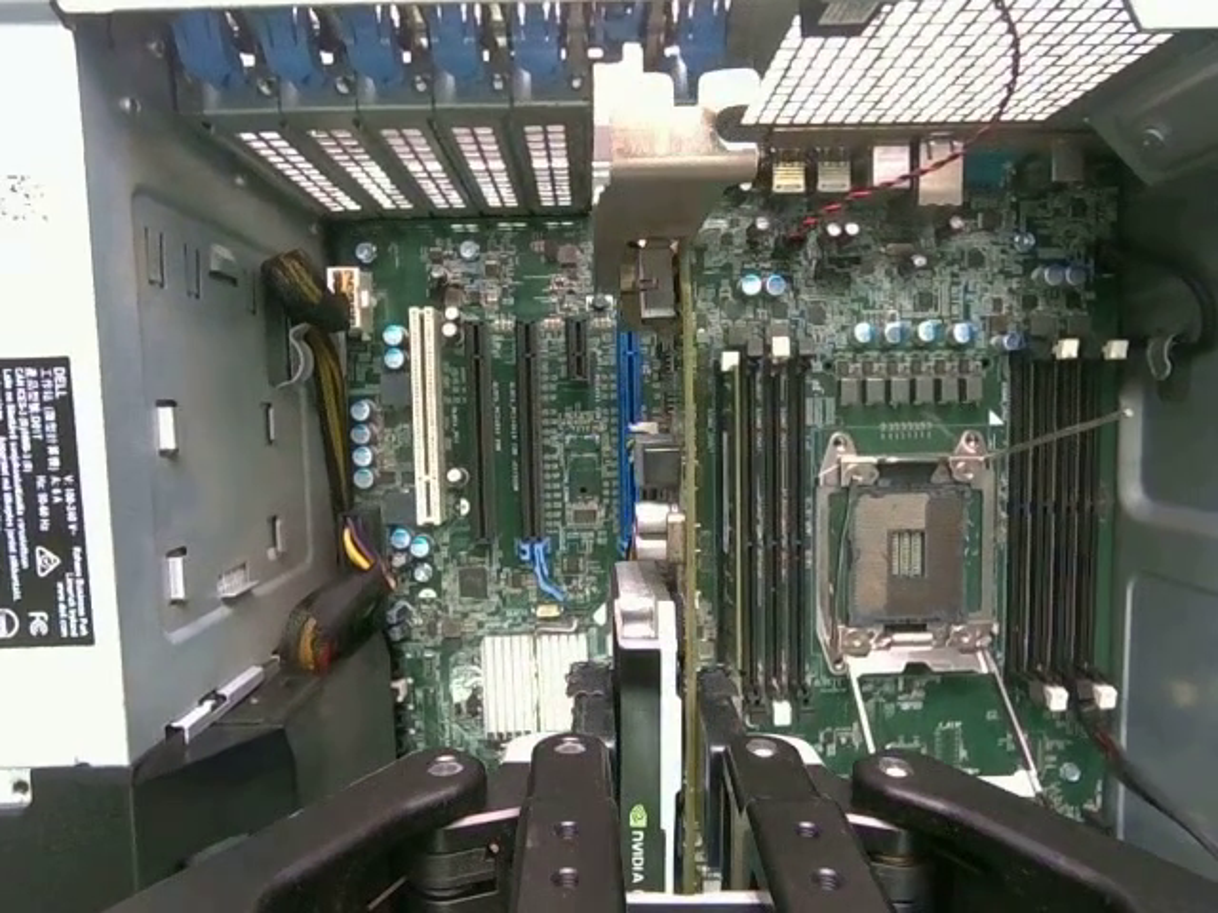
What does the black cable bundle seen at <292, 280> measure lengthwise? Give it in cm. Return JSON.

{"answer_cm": 3}

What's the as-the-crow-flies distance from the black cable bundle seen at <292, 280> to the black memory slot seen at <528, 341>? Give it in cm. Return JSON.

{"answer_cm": 9}

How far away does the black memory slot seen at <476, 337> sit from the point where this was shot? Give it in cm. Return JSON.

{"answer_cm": 30}

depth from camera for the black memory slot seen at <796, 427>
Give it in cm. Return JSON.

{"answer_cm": 31}

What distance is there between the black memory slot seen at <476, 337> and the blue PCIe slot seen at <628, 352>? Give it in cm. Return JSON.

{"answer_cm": 6}

